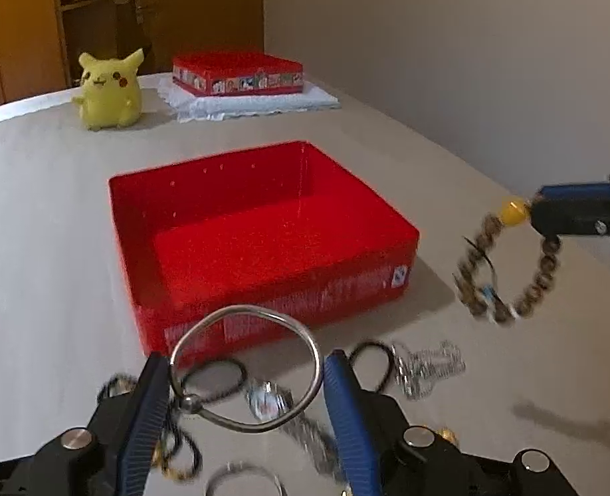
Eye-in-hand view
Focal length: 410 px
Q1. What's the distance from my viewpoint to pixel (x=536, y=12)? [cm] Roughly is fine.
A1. 85

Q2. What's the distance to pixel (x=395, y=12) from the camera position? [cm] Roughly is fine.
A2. 139

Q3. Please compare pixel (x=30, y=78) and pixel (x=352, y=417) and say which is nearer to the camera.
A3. pixel (x=352, y=417)

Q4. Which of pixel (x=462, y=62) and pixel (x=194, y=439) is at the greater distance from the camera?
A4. pixel (x=462, y=62)

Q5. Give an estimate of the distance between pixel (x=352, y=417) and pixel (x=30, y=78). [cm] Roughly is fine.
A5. 231

